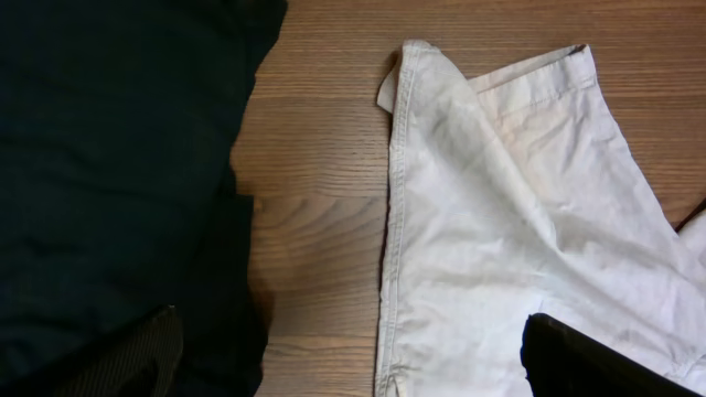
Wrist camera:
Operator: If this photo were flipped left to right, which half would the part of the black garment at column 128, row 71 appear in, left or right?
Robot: right
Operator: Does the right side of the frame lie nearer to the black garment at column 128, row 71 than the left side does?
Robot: no
